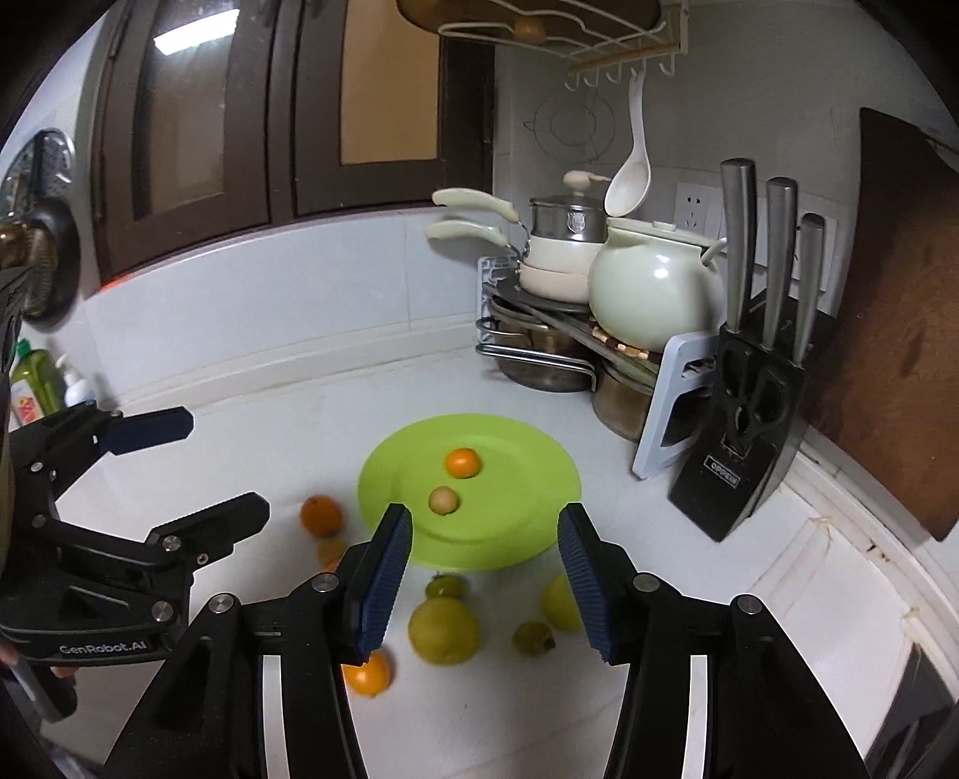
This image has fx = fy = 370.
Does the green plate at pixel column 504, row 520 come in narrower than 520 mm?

yep

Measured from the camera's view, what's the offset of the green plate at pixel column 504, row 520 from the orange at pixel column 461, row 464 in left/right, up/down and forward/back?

right by 42 mm, then down by 48 mm, then back by 39 mm

